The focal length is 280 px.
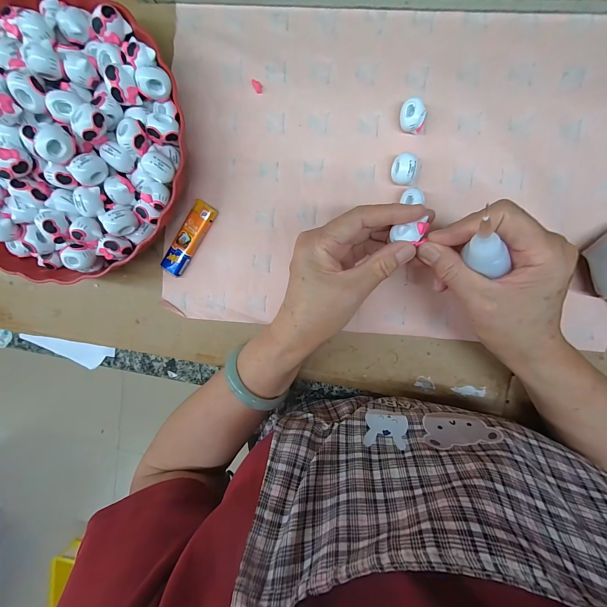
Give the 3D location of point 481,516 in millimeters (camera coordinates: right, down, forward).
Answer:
(89, 106, 138)

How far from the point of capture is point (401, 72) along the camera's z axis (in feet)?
0.825

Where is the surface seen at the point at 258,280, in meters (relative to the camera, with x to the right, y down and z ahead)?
(-0.047, -0.023, 0.284)

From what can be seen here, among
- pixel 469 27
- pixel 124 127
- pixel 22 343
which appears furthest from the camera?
pixel 22 343

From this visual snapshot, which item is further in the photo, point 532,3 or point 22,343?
point 22,343

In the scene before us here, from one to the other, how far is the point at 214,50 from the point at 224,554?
0.402 metres

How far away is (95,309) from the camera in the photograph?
0.306 meters

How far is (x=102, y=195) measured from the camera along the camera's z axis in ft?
0.786

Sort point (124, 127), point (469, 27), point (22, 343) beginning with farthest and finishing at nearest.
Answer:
point (22, 343) > point (469, 27) > point (124, 127)

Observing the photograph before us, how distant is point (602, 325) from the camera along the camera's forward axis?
25.8 centimetres

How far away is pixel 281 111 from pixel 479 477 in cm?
32.5

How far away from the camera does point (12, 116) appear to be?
0.209m

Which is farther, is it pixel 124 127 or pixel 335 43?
pixel 335 43

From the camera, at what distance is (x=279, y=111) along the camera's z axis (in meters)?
0.263

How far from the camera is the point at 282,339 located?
8.54 inches

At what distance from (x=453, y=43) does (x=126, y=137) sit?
29.1 centimetres

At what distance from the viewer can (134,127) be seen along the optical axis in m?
0.218

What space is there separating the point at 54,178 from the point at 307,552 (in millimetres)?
321

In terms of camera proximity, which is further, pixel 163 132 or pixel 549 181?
pixel 549 181

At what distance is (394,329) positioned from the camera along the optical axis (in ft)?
0.901

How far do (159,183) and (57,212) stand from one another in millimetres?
90

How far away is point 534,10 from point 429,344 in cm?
29.6

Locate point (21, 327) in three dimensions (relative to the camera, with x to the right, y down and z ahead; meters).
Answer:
(-0.326, 0.027, 0.320)
